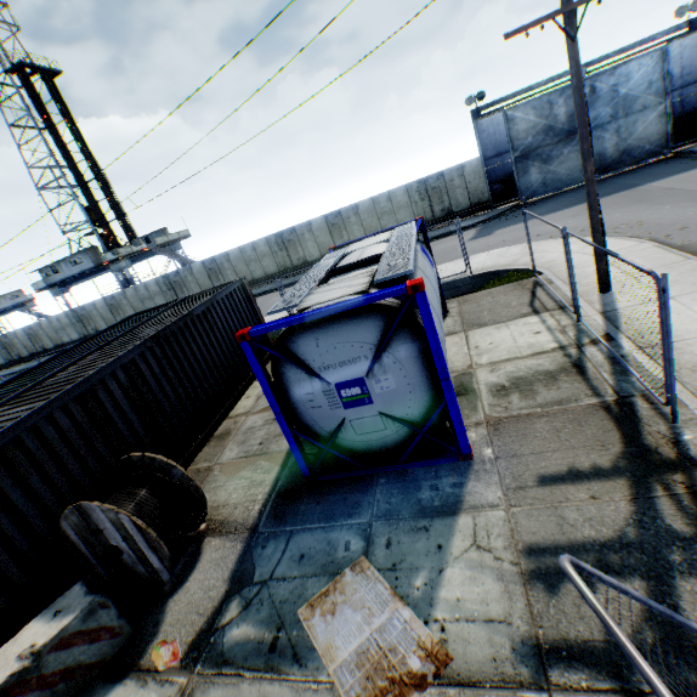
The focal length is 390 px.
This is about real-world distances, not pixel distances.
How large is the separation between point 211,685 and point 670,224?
16.9 metres

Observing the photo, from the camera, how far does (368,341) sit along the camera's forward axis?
578 cm

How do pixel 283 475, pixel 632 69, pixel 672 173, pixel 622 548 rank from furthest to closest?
pixel 632 69, pixel 672 173, pixel 283 475, pixel 622 548

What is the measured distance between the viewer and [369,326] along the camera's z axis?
18.8 ft

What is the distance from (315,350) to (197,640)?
161 inches

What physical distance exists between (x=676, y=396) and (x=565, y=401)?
1.45m

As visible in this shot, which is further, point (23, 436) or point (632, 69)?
point (632, 69)

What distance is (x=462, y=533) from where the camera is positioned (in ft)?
16.9

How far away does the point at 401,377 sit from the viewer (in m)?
5.91

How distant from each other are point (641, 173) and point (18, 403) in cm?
2835

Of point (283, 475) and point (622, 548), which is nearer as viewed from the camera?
point (622, 548)

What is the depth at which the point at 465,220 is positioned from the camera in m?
25.7

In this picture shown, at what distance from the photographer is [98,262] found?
37563 mm

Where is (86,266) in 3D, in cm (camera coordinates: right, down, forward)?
(-2594, -816, 3728)

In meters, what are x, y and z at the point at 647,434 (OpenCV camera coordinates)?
(4.15, 1.18, 5.61)

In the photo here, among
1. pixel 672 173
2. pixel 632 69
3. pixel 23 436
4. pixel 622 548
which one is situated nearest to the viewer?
pixel 622 548

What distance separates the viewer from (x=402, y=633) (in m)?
4.30

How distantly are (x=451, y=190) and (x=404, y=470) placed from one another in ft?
77.9

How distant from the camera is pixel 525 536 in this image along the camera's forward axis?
4.85 meters

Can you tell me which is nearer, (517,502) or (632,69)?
(517,502)

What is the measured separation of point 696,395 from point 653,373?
77 centimetres

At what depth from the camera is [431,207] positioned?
86.9ft

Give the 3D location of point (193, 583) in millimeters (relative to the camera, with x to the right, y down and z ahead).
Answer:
(-2337, 3525, 5852)
